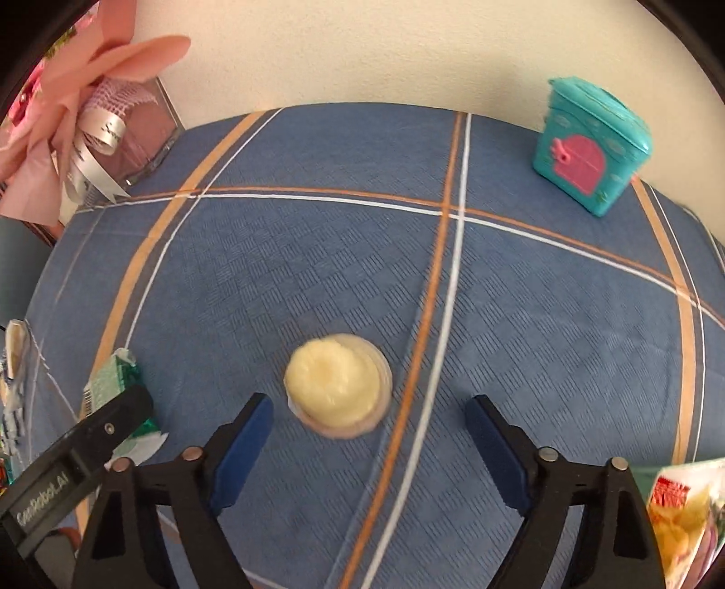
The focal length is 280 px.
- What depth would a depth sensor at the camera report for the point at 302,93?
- About 222 mm.
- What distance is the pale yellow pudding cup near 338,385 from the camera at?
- It's roughly 92 mm from the lens.
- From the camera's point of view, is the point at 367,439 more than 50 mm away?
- Yes
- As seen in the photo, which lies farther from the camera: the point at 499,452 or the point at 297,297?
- The point at 297,297 is deeper.
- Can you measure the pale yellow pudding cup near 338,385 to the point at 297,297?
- About 65 mm, straight-line.
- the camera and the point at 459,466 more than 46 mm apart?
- Yes
